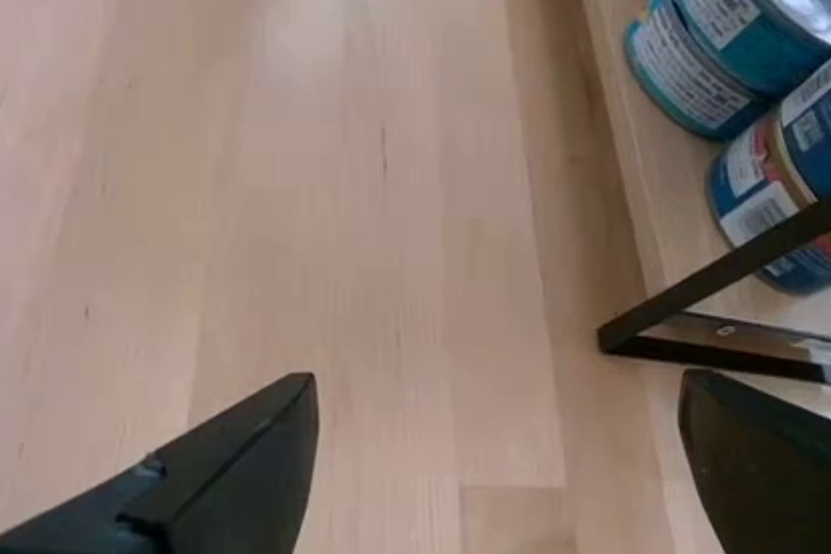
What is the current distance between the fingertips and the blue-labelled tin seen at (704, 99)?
About 0.236 m straight-line.

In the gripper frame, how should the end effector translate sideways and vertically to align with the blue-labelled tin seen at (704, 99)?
It's 0.108 m right and 0.032 m up.

